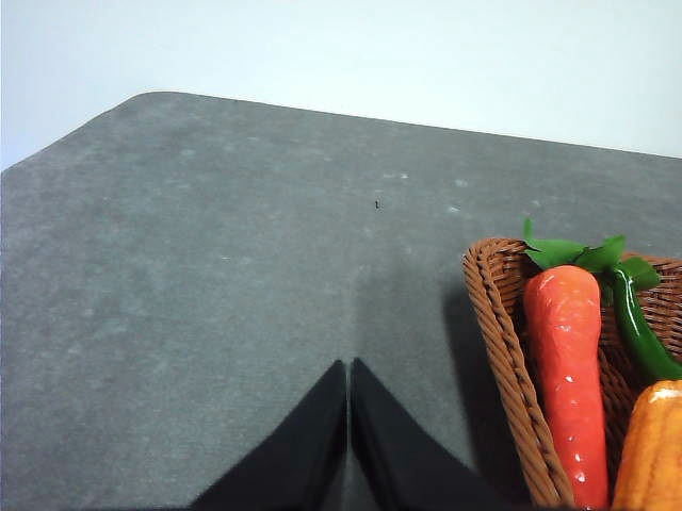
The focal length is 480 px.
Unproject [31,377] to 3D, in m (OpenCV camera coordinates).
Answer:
(-0.173, 0.066, 0.261)

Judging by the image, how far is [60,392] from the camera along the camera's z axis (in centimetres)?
25.5

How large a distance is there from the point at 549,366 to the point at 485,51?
0.543 metres

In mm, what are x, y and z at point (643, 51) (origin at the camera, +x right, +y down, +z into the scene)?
(390, -276, 658)

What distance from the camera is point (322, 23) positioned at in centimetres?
65.8

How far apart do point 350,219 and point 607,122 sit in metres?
0.483

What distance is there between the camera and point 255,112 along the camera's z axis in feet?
2.281

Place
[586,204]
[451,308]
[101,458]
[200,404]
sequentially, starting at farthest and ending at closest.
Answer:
[586,204], [451,308], [200,404], [101,458]

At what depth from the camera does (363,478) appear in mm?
93

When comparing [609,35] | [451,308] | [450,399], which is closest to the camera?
[450,399]

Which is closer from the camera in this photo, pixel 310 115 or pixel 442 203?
pixel 442 203

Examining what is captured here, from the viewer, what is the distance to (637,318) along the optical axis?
0.942ft

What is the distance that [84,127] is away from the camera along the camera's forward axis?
56.4 cm

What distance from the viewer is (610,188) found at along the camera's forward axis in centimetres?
59.7

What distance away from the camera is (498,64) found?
675mm

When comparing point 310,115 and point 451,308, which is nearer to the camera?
point 451,308

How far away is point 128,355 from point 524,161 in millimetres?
545

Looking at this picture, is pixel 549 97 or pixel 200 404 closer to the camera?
pixel 200 404

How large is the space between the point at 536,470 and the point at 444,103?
61.4cm

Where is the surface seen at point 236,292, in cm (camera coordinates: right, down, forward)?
(-8.4, 2.6, 34.3)

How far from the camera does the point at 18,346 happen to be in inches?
10.90

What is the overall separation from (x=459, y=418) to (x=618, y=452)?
3.09 inches

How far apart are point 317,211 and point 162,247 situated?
5.67 inches
